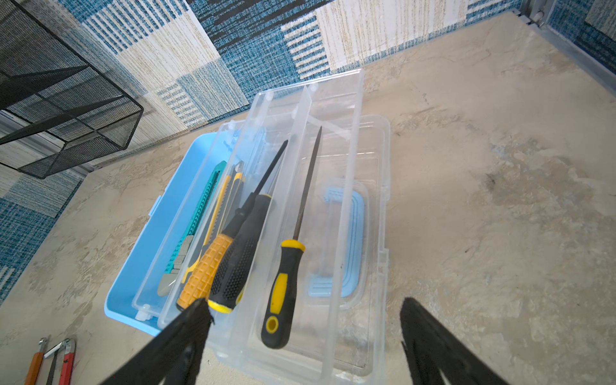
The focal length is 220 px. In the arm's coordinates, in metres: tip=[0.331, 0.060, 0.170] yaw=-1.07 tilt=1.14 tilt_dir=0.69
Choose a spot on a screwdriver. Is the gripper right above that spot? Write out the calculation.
Screwdriver: at (281, 303)
Where the gripper would land: (362, 340)
Gap right in the image ≈ -0.027 m
Gap up in the image ≈ 0.011 m
Image right, in the arm's axes = (cos(yaw), sin(yaw)) = (cos(-1.07), sin(-1.07)) = (0.480, -0.877)
Image up, in the arm's axes = (-sin(yaw), cos(yaw)) = (0.877, 0.480)
Move = gap right × image right + gap up × image up = -0.027 × (0.480, -0.877) + 0.011 × (0.877, 0.480) = (-0.003, 0.029) m
New position = tip + move = (0.331, 0.060) + (-0.003, 0.029) = (0.328, 0.089) m
Distance to move = √((-0.003)² + 0.029²) = 0.029 m
Lined up (within 0.02 m)? 0.029 ≥ 0.02, so no
